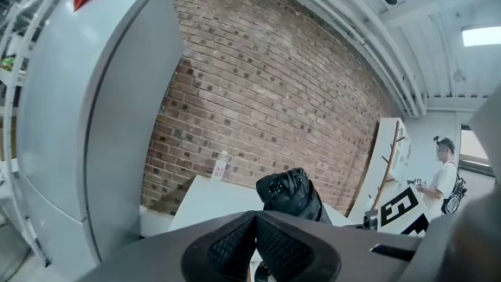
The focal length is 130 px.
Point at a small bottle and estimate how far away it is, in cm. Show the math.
Pixel: (221, 162)
Opposite edges: (215, 180), (225, 151)
Apparent size = sqrt((225 - 215)^2 + (180 - 151)^2) = 31 px
True size: about 18.9 cm
Depth = focal length * true size / apparent size = 130 * 18.9 / 31 = 79.3 cm
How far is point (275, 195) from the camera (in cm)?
16.9
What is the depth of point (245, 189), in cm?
89.8
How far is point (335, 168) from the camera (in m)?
1.162
